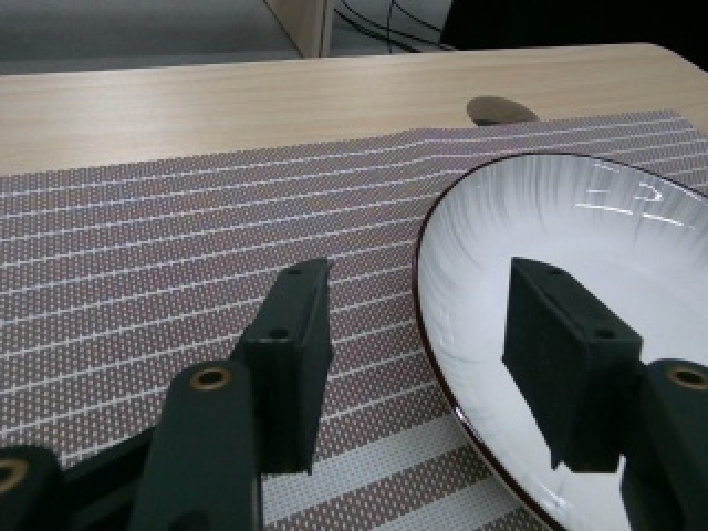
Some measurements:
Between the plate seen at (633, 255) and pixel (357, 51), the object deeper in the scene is pixel (357, 51).
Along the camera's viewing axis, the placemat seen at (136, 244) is 7 in out.
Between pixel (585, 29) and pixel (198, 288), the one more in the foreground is pixel (198, 288).
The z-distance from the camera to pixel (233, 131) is 10 in.
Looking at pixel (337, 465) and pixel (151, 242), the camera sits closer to pixel (337, 465).
